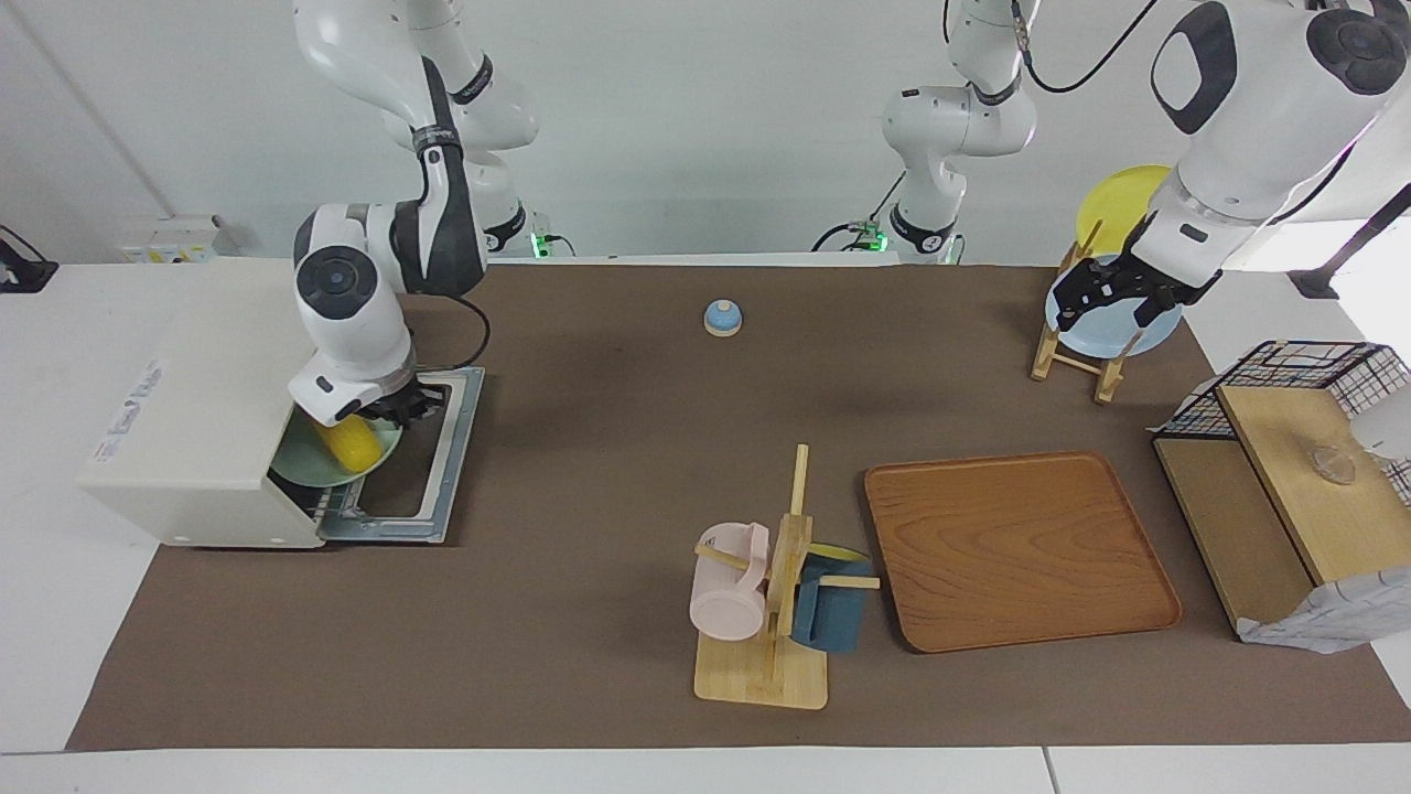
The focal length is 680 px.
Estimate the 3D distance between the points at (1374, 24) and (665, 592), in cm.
84.2
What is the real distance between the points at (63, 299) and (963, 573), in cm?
152.5
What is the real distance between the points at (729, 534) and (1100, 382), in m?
0.73
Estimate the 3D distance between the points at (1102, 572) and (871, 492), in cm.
32.0
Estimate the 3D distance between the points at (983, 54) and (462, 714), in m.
1.14
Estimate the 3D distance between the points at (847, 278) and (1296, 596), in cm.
78.1
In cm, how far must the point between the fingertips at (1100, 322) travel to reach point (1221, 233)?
21.2
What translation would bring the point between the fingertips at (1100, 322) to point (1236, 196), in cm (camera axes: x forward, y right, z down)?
-22.3, -2.0, -7.7
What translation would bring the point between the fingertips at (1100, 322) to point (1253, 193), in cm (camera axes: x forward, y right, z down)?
-23.1, -1.3, -7.7
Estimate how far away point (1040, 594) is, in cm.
89.1
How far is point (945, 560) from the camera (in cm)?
91.5
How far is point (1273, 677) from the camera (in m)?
0.84
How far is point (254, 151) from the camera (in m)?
1.69
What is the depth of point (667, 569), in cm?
91.0
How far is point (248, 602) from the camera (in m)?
0.87
